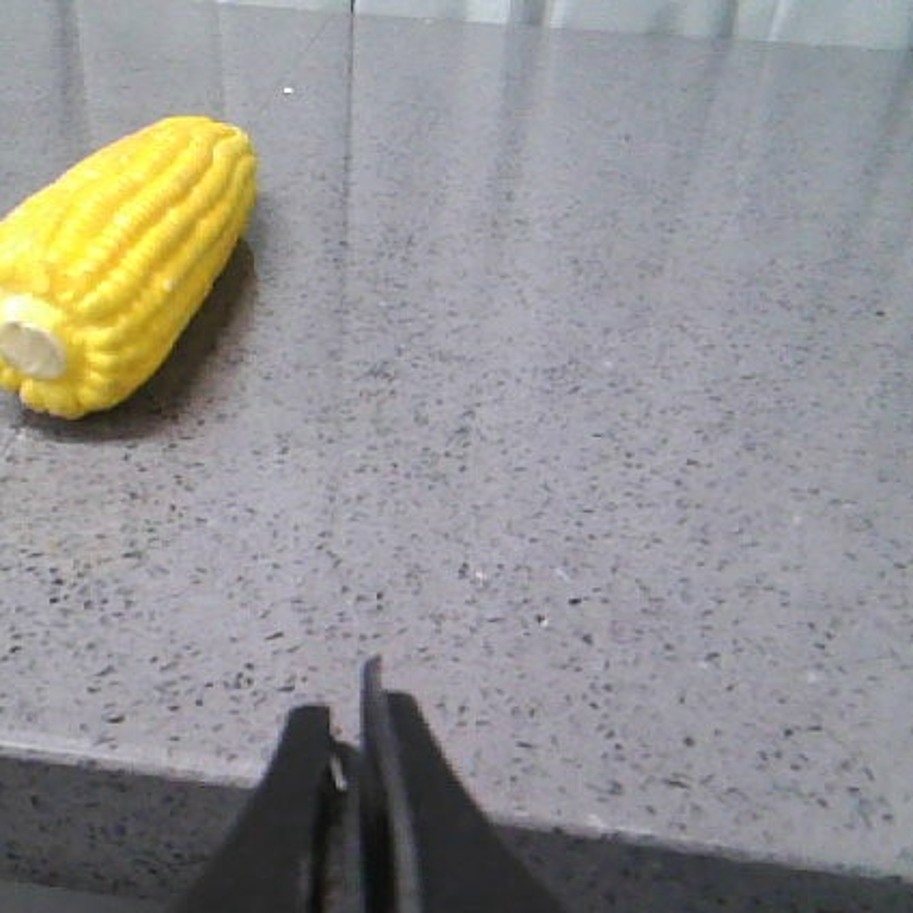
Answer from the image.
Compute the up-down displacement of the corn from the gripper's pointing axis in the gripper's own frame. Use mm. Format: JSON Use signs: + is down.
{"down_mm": -28}
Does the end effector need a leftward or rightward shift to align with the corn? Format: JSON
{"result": "left"}
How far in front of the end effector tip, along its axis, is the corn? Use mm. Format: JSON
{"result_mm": 145}
